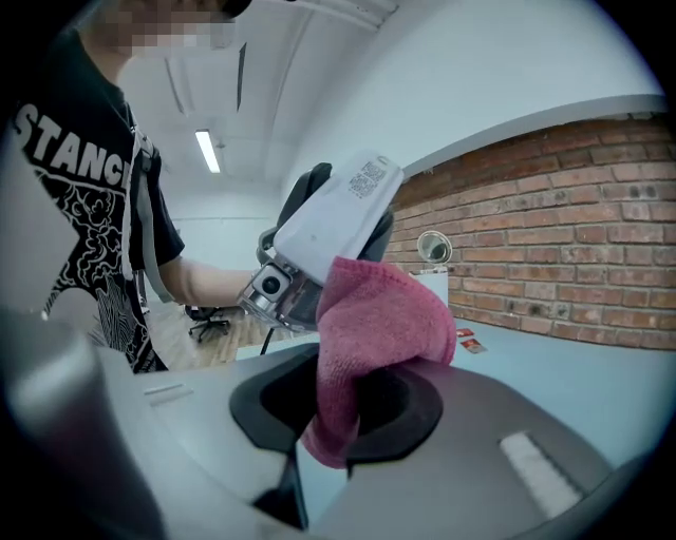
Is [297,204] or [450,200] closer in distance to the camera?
[297,204]

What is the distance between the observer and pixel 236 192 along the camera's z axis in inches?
132.40

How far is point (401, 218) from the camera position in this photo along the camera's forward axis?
819 millimetres

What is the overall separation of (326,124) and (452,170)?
1.39m

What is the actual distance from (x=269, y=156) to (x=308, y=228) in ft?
12.26

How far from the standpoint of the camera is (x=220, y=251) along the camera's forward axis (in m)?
3.26

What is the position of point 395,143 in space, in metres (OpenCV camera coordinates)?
(0.261, -0.586, 0.631)

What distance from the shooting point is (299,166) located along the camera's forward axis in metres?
2.17

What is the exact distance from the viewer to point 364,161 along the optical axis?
0.11 meters

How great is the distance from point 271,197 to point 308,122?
2.39m

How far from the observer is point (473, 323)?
49.0 cm

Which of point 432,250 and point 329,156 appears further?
point 329,156

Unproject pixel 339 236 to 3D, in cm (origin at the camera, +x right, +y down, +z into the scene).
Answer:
(-0.1, -1.8, 9.5)

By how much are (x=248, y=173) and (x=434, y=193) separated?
13.848 feet

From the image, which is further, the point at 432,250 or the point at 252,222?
the point at 252,222

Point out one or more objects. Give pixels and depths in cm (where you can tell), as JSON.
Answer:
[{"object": "white remote", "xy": [332, 227], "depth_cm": 9.5}, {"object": "cloth", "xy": [374, 338]}]

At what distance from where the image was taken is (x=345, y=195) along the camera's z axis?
102 millimetres

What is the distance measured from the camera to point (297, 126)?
1.98 meters
